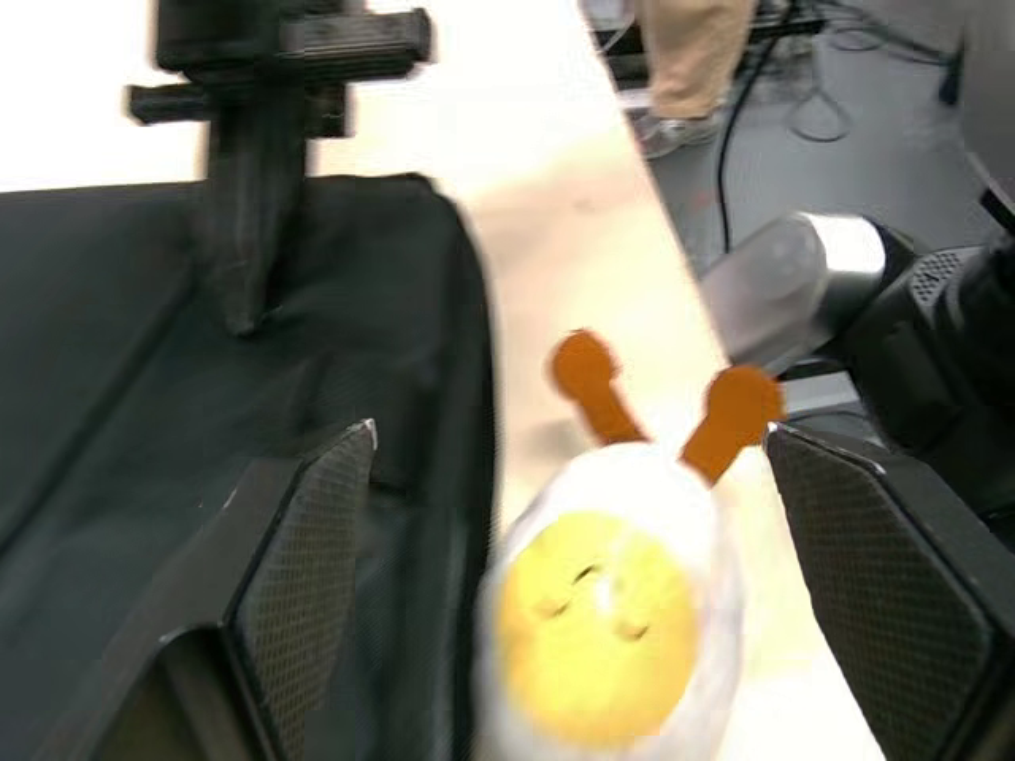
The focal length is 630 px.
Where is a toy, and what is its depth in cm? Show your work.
Pixel: (611, 598)
Edge pixels: (505, 540), (737, 577)
Apparent size = sqrt((737 - 505)^2 + (577 - 540)^2) = 235 px
Physical size ≈ 5.6 cm
Depth = focal length * physical size / apparent size = 630 * 5.6 / 235 = 15.0 cm
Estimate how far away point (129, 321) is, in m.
0.21
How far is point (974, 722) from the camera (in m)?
0.06
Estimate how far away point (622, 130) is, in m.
0.30
